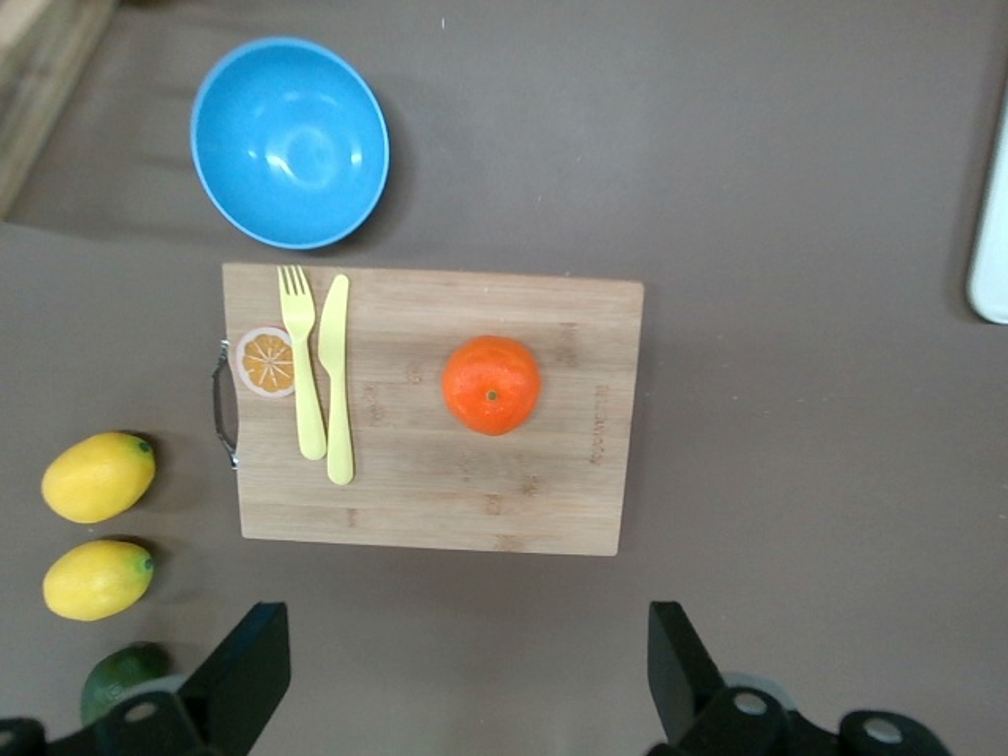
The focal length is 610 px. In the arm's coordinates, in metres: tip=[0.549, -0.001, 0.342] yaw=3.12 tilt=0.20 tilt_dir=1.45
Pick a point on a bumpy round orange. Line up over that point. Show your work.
Bumpy round orange: pixel (492, 381)
Where the gripper would land: (501, 359)
Offset right in the picture ~ -0.008 m
Offset up in the picture ~ -0.015 m
Picture right, in the arm's axes = (cos(yaw), sin(yaw)) = (cos(3.12), sin(3.12)) = (-1.000, 0.022)
Picture up, in the arm's axes = (-sin(yaw), cos(yaw)) = (-0.022, -1.000)
Move = offset right * picture right + offset up * picture up = -0.008 * (-1.000, 0.022) + (-0.015) * (-0.022, -1.000) = (0.008, 0.015) m
New position = tip + move = (0.549, -0.001) + (0.008, 0.015) = (0.557, 0.014) m
Distance to move = sqrt(0.008**2 + 0.015**2) = 0.017 m
Lined up before moving (within 0.02 m)? 0.017 < 0.02, so yes
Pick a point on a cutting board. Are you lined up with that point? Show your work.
Cutting board: pixel (537, 489)
Where the gripper would land: (501, 359)
Offset right in the picture ~ 0.026 m
Offset up in the picture ~ -0.127 m
Picture right, in the arm's axes = (cos(yaw), sin(yaw)) = (cos(3.12), sin(3.12)) = (-1.000, 0.022)
Picture up, in the arm's axes = (-sin(yaw), cos(yaw)) = (-0.022, -1.000)
Move = offset right * picture right + offset up * picture up = 0.026 * (-1.000, 0.022) + (-0.127) * (-0.022, -1.000) = (-0.023, 0.128) m
New position = tip + move = (0.549, -0.001) + (-0.023, 0.128) = (0.526, 0.127) m
Distance to move = sqrt((-0.023)**2 + 0.128**2) = 0.130 m
Lined up (within 0.02 m)? 0.130 >= 0.02, so no
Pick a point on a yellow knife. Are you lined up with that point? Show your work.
Yellow knife: pixel (334, 314)
Where the gripper would land: (501, 359)
Offset right in the picture ~ -0.135 m
Offset up in the picture ~ 0.026 m
Picture right, in the arm's axes = (cos(yaw), sin(yaw)) = (cos(3.12), sin(3.12)) = (-1.000, 0.022)
Picture up, in the arm's axes = (-sin(yaw), cos(yaw)) = (-0.022, -1.000)
Move = offset right * picture right + offset up * picture up = -0.135 * (-1.000, 0.022) + 0.026 * (-0.022, -1.000) = (0.134, -0.029) m
New position = tip + move = (0.549, -0.001) + (0.134, -0.029) = (0.683, -0.030) m
Distance to move = sqrt(0.134**2 + (-0.029)**2) = 0.137 m
Lined up (within 0.02 m)? 0.137 >= 0.02, so no
